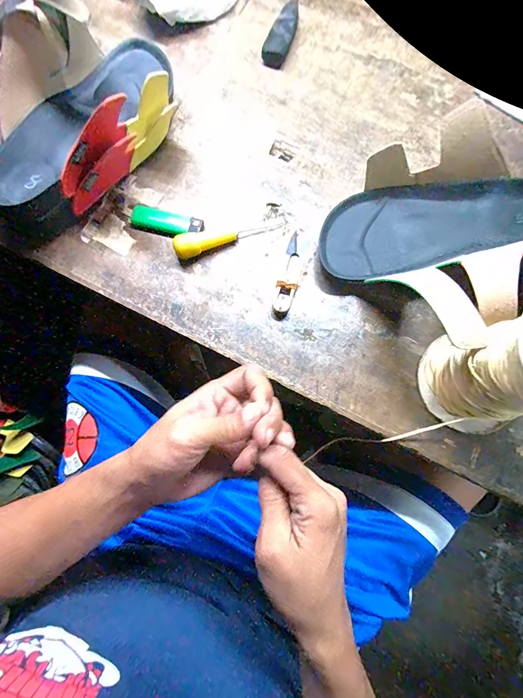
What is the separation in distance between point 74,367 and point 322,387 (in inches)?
14.65

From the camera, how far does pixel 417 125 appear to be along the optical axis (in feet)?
1.36

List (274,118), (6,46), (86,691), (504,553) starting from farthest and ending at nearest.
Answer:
1. (504,553)
2. (274,118)
3. (6,46)
4. (86,691)

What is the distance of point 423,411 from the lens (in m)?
0.34

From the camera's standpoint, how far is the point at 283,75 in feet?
1.40

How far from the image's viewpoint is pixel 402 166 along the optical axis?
14.00 inches

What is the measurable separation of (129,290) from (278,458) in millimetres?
251

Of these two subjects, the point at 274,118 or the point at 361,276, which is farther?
the point at 274,118

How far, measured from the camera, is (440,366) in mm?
336

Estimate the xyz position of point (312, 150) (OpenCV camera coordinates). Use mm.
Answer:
(61, -237, 405)

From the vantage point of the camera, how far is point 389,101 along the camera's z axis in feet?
1.38

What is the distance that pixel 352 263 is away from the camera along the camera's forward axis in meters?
0.36

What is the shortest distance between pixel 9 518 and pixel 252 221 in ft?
1.26

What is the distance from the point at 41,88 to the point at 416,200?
1.352 ft

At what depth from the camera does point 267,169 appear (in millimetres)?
401

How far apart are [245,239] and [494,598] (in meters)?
1.23

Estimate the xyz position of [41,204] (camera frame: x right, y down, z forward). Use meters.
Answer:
(-0.216, -0.141, 0.326)

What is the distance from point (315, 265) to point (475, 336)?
0.17 metres

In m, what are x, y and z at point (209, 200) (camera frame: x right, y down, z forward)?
(-0.061, -0.172, 0.390)

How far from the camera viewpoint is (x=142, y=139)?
36.5 centimetres

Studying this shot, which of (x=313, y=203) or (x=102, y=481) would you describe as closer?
(x=102, y=481)

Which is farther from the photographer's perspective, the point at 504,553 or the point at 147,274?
the point at 504,553

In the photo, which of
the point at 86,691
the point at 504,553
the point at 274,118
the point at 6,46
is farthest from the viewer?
the point at 504,553
